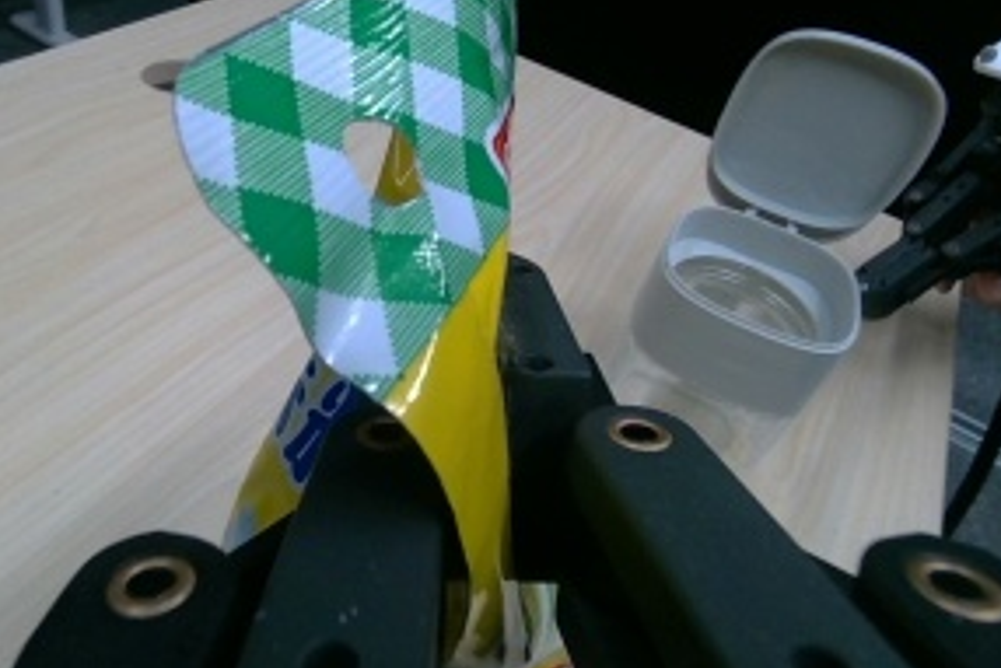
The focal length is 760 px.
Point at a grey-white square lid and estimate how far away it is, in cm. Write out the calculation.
Pixel: (834, 110)
Opposite edges: (793, 222), (861, 38)
Span in pixels = √((861 - 793)² + (222 - 38)²) = 196 px
True span ≈ 7.9 cm
Distance from the camera = focal length × true span / span in pixels = 760 × 7.9 / 196 = 30.6 cm
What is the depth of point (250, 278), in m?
0.40
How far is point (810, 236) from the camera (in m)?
0.33
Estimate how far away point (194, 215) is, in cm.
42.7
